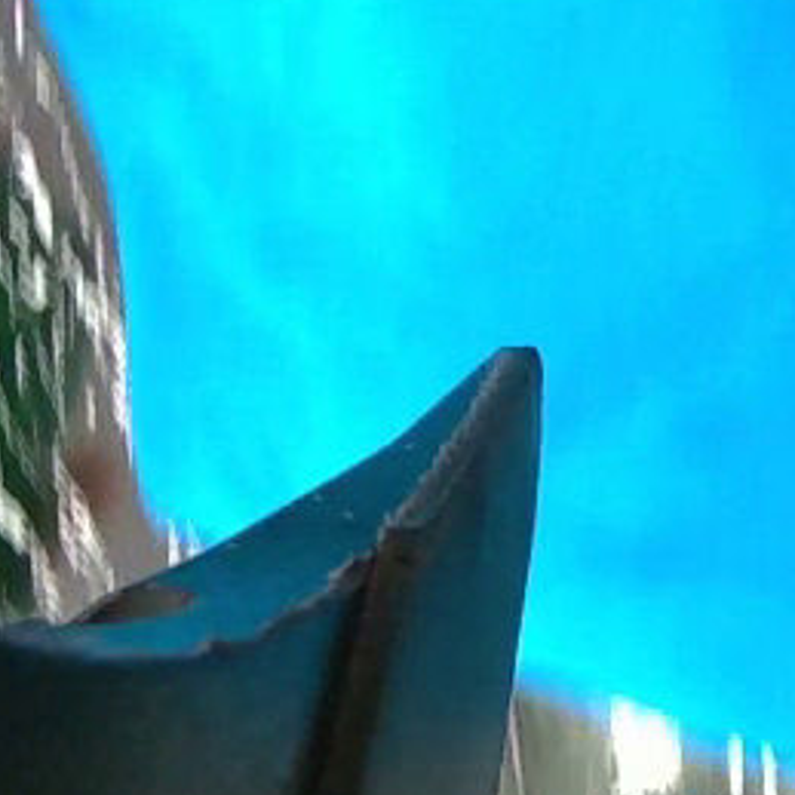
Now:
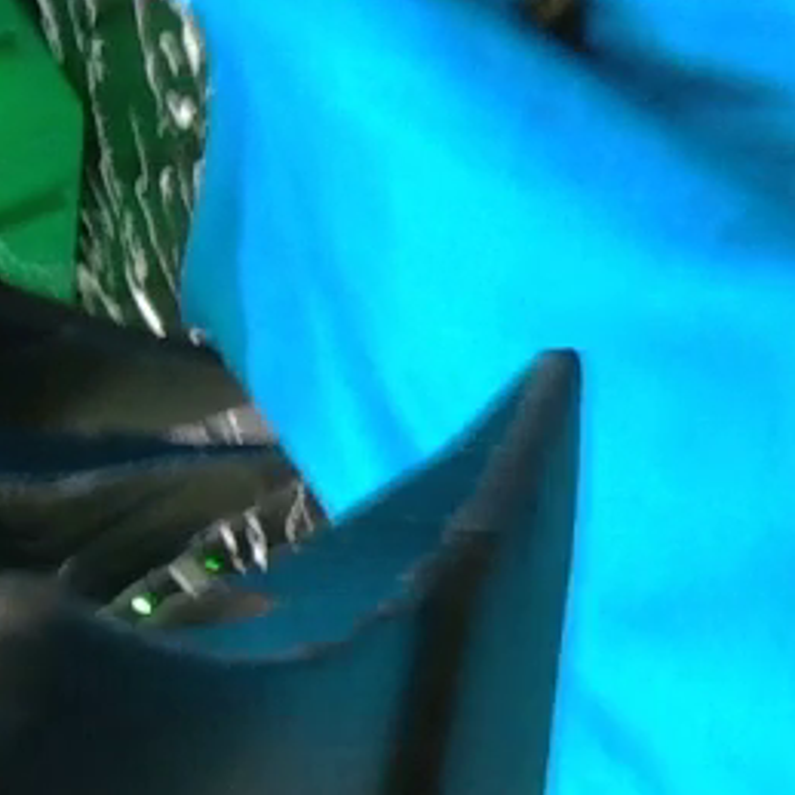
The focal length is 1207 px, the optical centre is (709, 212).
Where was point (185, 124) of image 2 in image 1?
[39, 293]
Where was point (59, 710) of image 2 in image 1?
on the gripper
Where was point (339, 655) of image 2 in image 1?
on the gripper
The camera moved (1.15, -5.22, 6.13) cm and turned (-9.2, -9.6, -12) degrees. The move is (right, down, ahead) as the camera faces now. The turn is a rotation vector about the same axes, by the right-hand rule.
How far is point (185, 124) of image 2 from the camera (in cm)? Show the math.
Same point in image 1: (39, 293)
Lens distortion: small
Without the rotation = (39, 293) rotated by (9.2, 9.6, 12) degrees = (294, -11)
Shift in y = -11 - 124 = -135 px
Pixels from centre = -11 - 212 = -223 px
Depth = (focal length * move down - pixels from centre * move ahead) / shift = (1207 * (-5.22) - (-223) * 6.13) / (-135) = (-6300.54 - (-1366.99)) / (-135) = -4933.55 / (-135) = 36.5 cm
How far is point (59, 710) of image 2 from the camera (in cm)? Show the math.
Same point in image 1: it moves with the camera, so can't triangulate
Estimated depth ~ 3.8 cm
